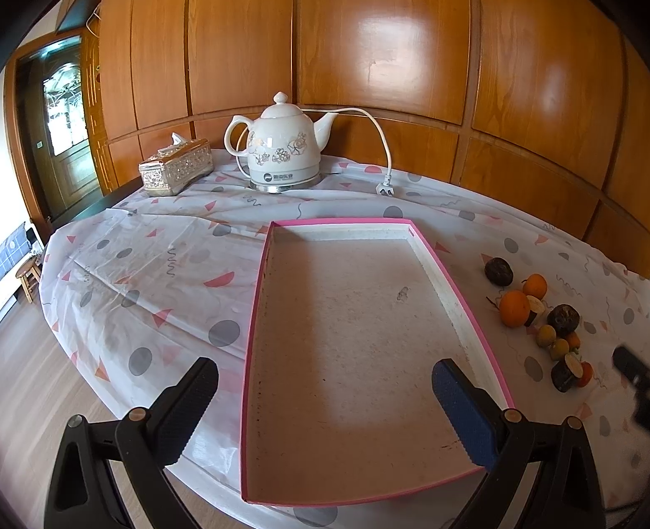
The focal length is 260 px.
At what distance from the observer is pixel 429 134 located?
1.481 feet

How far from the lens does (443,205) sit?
44.5cm

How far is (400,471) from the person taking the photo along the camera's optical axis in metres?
0.123

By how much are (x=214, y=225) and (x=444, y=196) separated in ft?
1.409

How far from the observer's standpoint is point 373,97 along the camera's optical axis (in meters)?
0.449

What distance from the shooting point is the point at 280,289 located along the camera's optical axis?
260 millimetres

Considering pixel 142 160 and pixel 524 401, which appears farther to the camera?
pixel 142 160

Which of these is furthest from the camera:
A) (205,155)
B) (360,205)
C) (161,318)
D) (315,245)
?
(205,155)

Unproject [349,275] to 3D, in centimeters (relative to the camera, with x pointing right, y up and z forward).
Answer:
(2.6, -1.2, 27.9)

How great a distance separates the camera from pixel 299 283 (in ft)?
0.875

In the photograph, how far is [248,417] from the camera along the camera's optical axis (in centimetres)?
13.6

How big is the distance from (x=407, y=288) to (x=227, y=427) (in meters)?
0.217

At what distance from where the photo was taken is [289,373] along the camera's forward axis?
0.610ft

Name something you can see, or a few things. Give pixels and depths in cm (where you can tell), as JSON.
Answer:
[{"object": "pink-rimmed tray", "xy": [462, 296]}, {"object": "white electric kettle", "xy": [283, 149], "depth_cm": 42.6}, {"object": "ornate tissue box", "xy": [176, 168], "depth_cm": 49.2}]

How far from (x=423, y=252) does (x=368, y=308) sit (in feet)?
0.346

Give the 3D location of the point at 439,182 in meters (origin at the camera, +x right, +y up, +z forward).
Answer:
(0.237, 0.175, 0.480)

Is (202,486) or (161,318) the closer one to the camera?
(202,486)

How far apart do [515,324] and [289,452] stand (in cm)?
25.3
